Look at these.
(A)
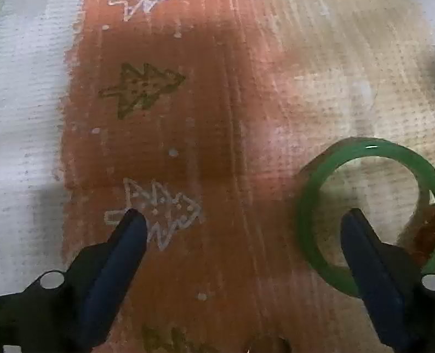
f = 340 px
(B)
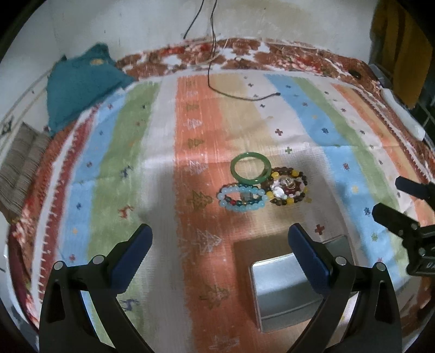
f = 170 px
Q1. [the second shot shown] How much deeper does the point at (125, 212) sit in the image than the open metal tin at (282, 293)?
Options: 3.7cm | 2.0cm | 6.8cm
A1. 6.8cm

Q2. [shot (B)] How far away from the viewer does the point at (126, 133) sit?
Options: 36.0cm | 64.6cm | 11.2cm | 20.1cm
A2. 36.0cm

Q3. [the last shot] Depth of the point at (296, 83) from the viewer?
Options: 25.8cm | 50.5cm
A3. 50.5cm

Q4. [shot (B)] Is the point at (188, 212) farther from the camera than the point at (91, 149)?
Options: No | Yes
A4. No

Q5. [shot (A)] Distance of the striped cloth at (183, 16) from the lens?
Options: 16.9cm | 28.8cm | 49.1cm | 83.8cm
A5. 16.9cm

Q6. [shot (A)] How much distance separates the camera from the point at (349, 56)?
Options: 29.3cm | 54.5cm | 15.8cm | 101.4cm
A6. 15.8cm

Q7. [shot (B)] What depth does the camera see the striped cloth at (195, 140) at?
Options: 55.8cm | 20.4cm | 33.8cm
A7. 33.8cm

